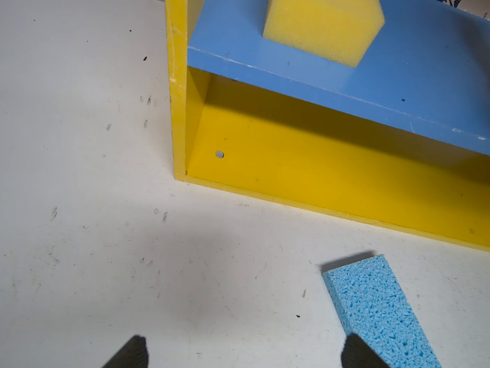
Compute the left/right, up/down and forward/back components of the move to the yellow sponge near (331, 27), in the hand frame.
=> You'd move 57mm right, 114mm up and 125mm forward.
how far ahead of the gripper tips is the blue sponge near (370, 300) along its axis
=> 112mm along the approach axis.
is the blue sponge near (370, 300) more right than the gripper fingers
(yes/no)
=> Yes.
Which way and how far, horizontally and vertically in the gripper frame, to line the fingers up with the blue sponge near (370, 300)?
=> Shift 126mm right and 97mm down.
